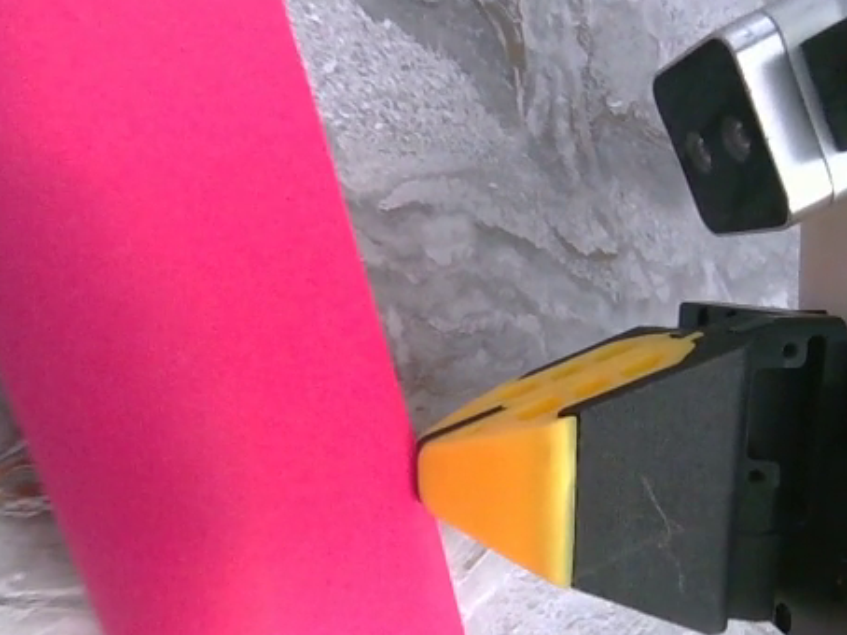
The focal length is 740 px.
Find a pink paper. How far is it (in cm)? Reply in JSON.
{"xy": [114, 137], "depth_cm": 12.0}
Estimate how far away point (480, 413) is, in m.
0.166
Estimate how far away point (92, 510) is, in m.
0.133
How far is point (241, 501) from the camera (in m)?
0.137
